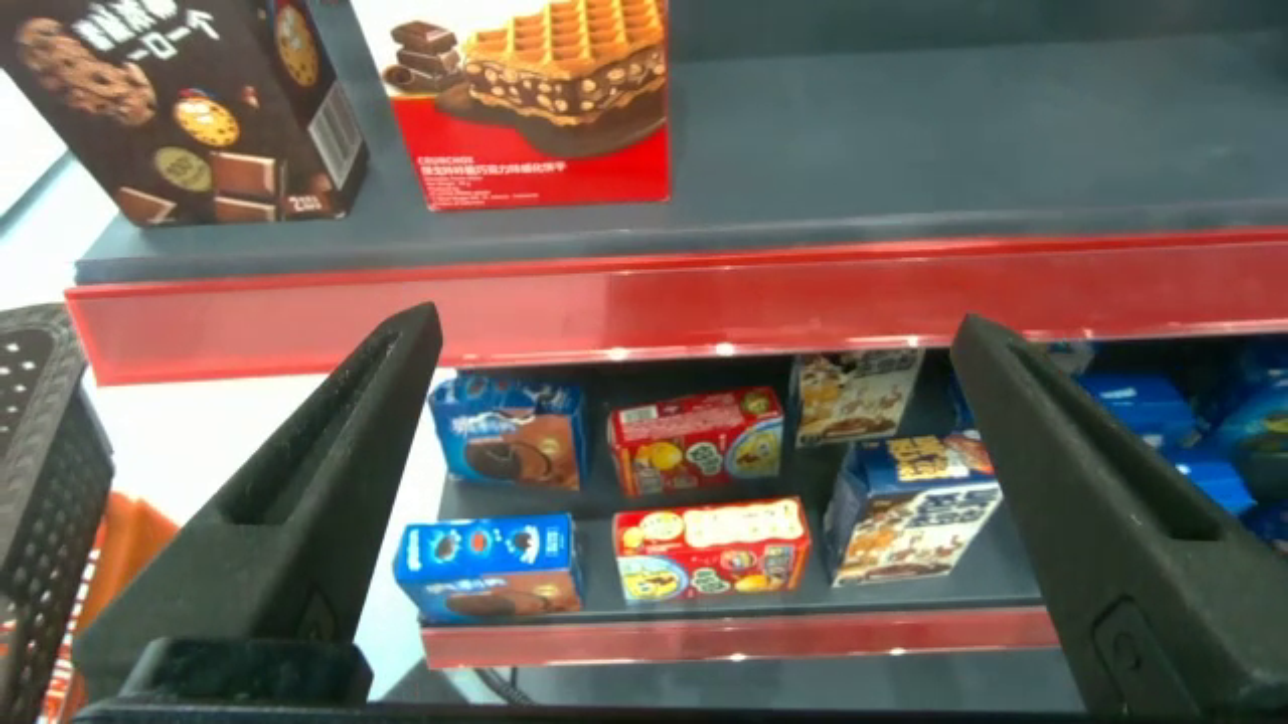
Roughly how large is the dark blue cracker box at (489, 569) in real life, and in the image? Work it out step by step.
Actual size ≈ 13.3 cm
Opposite edges: (395, 576), (576, 564)
Apparent size = √((576 - 395)² + (576 - 564)²) = 181 px
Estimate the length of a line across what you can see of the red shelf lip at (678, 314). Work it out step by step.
Actual size ≈ 3.9 cm
Opposite edges: (676, 253), (681, 356)
Apparent size = √((681 - 676)² + (356 - 253)²) = 103 px
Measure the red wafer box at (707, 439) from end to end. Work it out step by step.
Actual size ≈ 14.6 cm
Opposite edges: (612, 453), (781, 429)
Apparent size = √((781 - 612)² + (453 - 429)²) = 171 px
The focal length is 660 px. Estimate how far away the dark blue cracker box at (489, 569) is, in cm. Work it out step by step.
Distance from the camera = focal length × actual size / apparent size = 660 × 13.3 / 181 = 48.5 cm
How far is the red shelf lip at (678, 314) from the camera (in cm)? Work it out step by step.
Distance from the camera = focal length × actual size / apparent size = 660 × 3.9 / 103 = 25.0 cm
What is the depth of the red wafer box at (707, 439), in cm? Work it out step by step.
Distance from the camera = focal length × actual size / apparent size = 660 × 14.6 / 171 = 56.4 cm
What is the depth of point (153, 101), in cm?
21.2
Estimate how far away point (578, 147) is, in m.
0.231
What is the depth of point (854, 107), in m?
0.287
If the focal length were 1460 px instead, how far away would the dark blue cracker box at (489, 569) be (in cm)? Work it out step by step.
Distance from the camera = focal length × actual size / apparent size = 1460 × 13.3 / 181 = 107.3 cm
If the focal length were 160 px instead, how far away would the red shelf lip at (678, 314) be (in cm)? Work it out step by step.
Distance from the camera = focal length × actual size / apparent size = 160 × 3.9 / 103 = 6.1 cm
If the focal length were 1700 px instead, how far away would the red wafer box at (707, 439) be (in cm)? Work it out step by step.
Distance from the camera = focal length × actual size / apparent size = 1700 × 14.6 / 171 = 145.1 cm
